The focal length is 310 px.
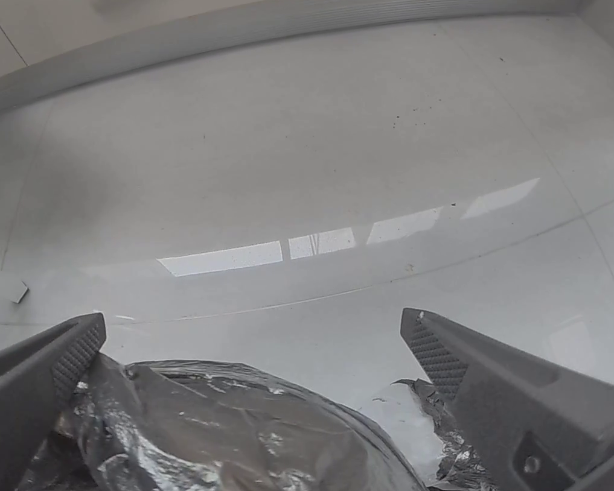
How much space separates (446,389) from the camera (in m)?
0.084

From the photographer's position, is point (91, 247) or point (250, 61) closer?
point (91, 247)

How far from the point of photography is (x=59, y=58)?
1.275 feet

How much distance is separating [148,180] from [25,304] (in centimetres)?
24.3

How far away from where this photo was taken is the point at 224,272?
344 millimetres

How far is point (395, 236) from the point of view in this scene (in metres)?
0.360

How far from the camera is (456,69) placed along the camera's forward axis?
0.462 m

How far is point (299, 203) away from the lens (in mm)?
374

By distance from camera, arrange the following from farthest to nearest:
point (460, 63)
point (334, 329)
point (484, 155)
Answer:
point (460, 63) > point (484, 155) > point (334, 329)

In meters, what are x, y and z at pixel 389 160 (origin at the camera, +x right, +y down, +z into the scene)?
(0.110, -0.106, 0.396)

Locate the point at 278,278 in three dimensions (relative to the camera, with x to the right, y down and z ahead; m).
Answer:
(-0.030, 0.036, 0.343)

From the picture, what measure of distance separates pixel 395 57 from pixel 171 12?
1.253 feet

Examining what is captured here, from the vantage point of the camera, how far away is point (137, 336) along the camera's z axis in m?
0.314

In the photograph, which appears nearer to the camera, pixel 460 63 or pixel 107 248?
pixel 107 248

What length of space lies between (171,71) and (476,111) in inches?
20.71

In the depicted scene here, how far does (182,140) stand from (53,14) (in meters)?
0.293

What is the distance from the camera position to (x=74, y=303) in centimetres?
32.1

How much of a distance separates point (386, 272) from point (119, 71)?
0.581m

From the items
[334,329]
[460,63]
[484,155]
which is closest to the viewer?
[334,329]

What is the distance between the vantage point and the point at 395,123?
0.419 m

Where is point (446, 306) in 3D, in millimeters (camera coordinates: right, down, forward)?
(147, 68, 332)

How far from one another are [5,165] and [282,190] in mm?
519
